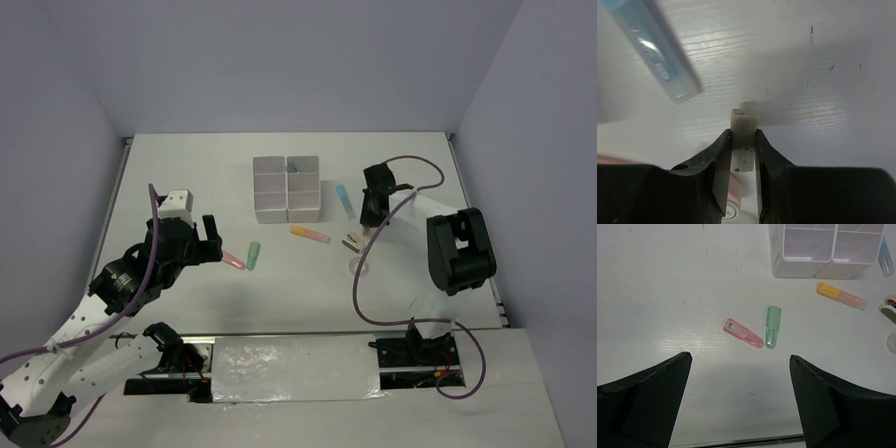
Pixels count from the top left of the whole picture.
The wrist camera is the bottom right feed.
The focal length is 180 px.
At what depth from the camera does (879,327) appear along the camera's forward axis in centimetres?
41.2

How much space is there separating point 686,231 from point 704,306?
0.539ft

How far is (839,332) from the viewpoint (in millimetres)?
396

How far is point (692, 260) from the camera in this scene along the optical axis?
36.9 centimetres

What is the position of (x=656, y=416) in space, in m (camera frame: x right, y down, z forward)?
(-0.048, 0.042, 0.097)

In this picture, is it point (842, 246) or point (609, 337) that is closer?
point (609, 337)

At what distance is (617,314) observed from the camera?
1.105ft

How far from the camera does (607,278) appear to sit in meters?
0.34

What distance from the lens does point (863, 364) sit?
15.59 inches

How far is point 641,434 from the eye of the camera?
0.273 ft

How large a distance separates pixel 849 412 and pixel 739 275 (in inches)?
14.02

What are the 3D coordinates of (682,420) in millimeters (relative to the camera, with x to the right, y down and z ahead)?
(-117, 152, 332)

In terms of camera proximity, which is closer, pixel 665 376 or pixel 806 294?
pixel 665 376

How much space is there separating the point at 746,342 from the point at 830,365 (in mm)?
185

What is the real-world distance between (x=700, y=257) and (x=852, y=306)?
0.34m

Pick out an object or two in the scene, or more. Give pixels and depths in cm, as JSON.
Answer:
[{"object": "pink marker", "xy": [743, 332], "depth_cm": 35.5}, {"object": "green marker", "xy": [773, 326], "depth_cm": 36.6}, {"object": "orange-and-pink marker", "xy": [842, 296], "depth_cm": 39.2}]

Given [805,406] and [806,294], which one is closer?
[805,406]

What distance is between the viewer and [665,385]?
0.345 feet
